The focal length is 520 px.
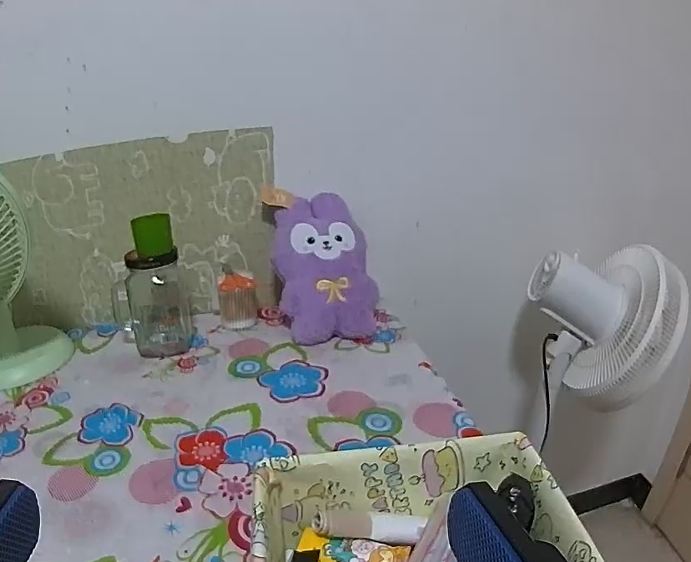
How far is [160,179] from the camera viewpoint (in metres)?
0.719

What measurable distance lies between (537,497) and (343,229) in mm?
498

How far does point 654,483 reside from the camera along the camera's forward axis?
121.3 cm

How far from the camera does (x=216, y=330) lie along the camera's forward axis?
2.416ft

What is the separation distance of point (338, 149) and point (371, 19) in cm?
21.5

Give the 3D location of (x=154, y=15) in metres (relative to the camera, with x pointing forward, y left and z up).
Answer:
(0.637, 0.252, 0.393)

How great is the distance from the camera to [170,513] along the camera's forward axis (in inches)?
15.35

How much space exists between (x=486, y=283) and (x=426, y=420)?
0.438 m

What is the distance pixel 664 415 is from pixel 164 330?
129.0 centimetres

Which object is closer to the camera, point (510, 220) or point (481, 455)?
point (481, 455)

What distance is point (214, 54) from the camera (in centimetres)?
68.0

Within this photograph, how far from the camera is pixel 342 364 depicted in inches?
25.26

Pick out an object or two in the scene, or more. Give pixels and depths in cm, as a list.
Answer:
- purple plush rabbit (326, 270): 69.6 cm

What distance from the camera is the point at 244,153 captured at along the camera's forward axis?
73.9 cm

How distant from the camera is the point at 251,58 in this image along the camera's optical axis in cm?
69.6

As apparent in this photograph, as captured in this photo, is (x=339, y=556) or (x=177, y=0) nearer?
(x=339, y=556)

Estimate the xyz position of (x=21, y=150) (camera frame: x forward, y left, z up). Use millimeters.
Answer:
(643, 471, 212)

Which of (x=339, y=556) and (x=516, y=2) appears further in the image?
(x=516, y=2)
